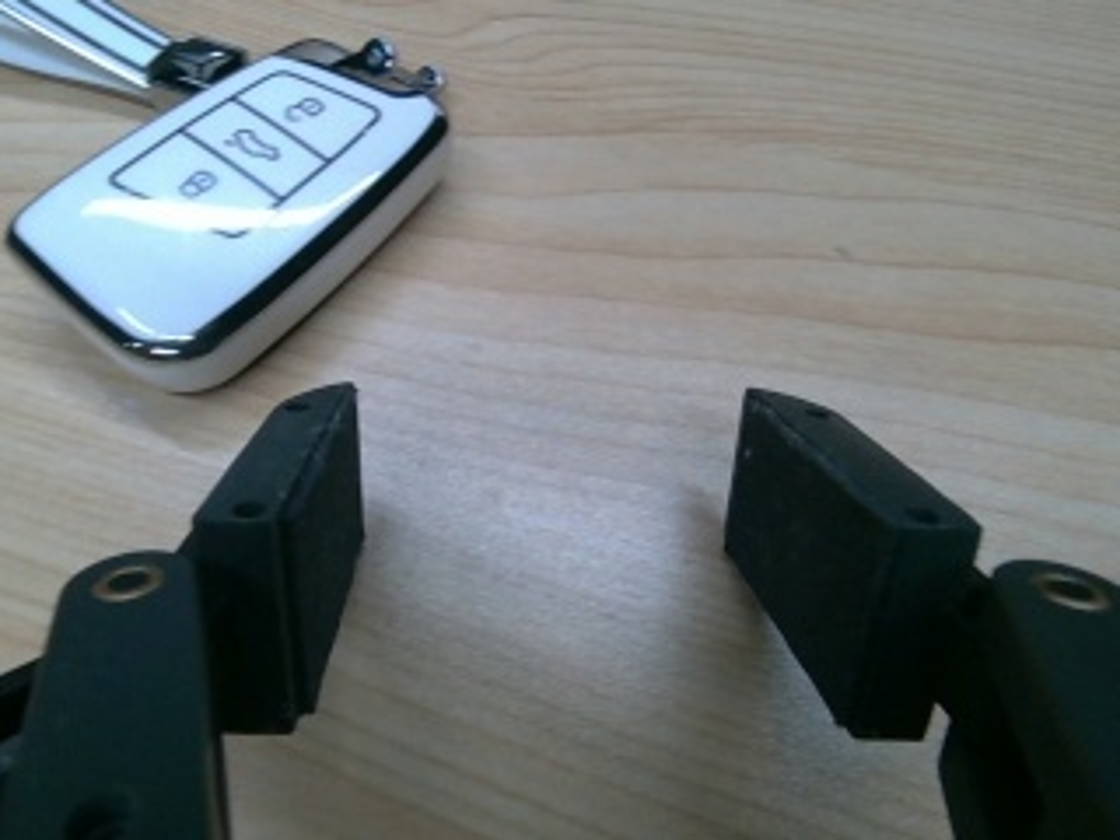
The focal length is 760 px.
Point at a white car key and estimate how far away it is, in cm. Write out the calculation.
Pixel: (201, 236)
Opposite edges: (40, 196), (421, 196)
Apparent span = 421 - 40 = 381 px
Physical span ≈ 5.8 cm
Distance from the camera = focal length * physical span / apparent span = 760 * 5.8 / 381 = 11.6 cm
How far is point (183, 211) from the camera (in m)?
0.113
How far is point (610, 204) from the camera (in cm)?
14.0
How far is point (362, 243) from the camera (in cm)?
12.2
